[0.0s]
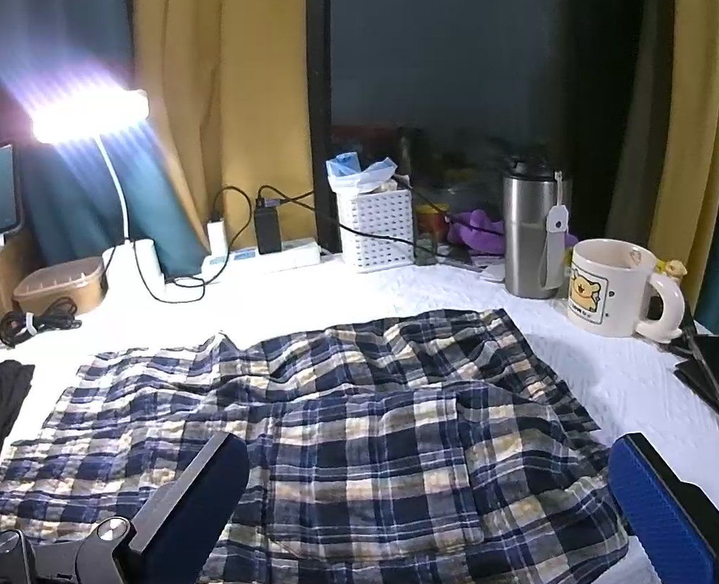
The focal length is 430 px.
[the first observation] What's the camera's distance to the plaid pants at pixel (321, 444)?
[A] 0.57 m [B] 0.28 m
B
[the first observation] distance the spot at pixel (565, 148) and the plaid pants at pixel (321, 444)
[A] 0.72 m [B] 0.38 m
A
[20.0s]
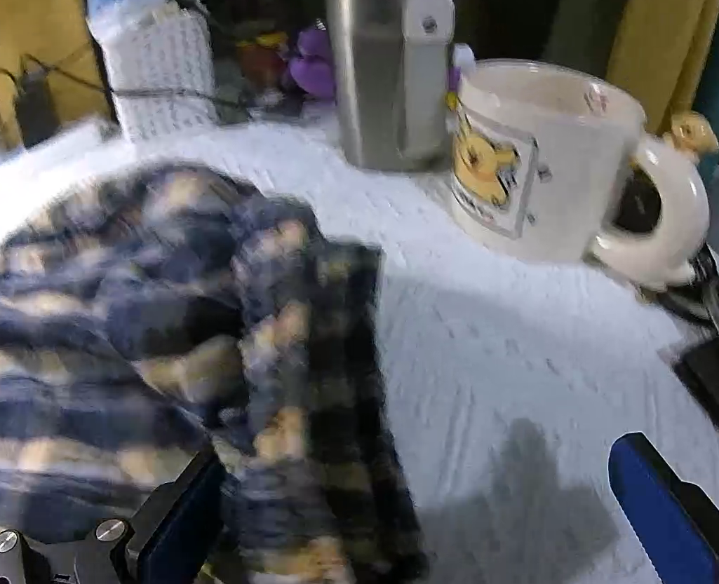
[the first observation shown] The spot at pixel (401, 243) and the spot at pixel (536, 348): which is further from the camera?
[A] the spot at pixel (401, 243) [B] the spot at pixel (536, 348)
A
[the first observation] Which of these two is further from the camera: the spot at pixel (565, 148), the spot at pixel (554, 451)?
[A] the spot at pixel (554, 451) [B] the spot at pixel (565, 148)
B
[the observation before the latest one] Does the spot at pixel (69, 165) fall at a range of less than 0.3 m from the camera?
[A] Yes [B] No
B
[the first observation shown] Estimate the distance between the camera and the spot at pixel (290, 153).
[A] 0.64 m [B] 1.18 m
A
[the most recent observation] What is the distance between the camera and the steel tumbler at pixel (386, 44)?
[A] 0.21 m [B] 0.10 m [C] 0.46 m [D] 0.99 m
A
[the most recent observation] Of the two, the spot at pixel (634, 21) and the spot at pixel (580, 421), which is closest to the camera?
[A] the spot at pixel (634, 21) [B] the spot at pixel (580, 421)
B
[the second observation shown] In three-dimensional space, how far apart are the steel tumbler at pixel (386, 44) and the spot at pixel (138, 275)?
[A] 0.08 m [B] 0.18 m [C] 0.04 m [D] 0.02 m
B
